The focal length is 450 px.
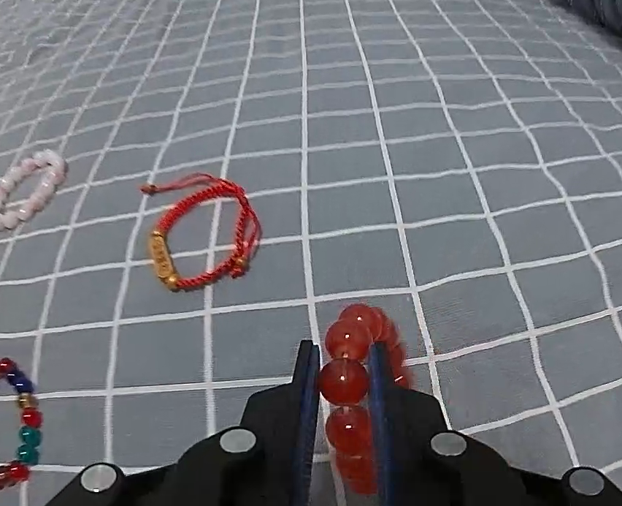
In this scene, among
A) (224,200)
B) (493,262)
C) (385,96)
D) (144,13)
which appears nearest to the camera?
(493,262)

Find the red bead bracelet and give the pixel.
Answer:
[355,391]

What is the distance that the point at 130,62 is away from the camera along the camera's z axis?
0.40 meters

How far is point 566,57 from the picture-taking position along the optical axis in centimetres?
34.3

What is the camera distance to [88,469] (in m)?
0.07

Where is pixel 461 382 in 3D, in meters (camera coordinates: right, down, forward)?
(0.064, 0.056, 0.181)

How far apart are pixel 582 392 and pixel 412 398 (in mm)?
125

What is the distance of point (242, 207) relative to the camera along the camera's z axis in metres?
0.24

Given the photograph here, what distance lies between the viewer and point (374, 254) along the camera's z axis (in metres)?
0.22

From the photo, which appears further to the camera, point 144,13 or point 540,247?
point 144,13

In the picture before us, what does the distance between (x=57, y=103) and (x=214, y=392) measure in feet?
1.09

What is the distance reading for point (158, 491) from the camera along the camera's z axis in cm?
7.2

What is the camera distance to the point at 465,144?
26.9cm

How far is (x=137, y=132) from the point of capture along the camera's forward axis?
313 millimetres

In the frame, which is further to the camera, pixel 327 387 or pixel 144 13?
pixel 144 13

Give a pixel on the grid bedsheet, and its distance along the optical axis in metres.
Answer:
(409, 99), 0.305 metres

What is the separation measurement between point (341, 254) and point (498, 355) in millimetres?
91

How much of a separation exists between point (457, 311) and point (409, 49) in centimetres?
25.9

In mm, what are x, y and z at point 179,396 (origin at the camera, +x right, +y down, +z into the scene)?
(-59, 63, 186)
